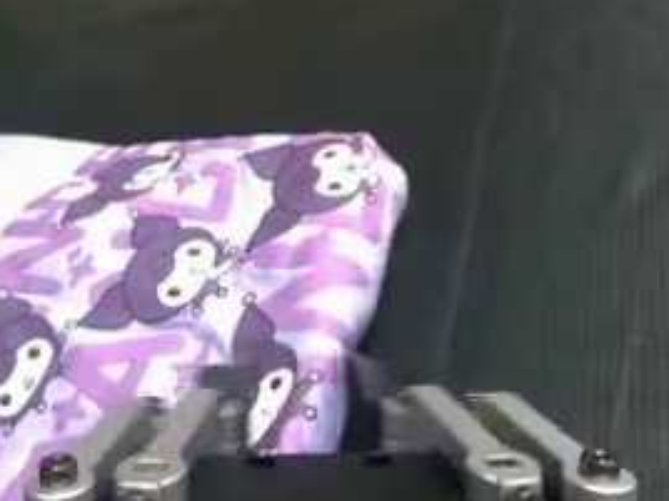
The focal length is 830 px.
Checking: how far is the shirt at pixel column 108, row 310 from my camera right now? It's 25.3 cm away.
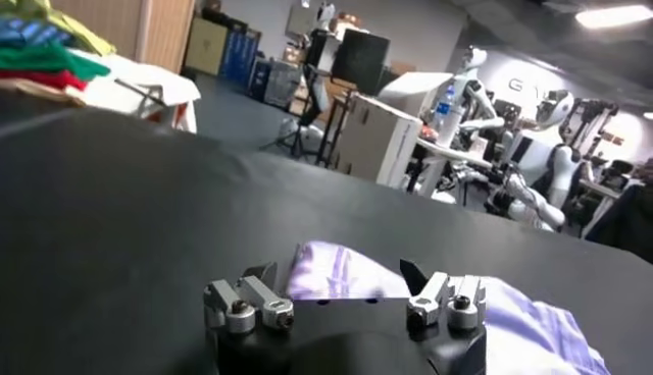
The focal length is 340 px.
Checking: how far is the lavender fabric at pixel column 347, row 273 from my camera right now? It's 25.6 cm away.
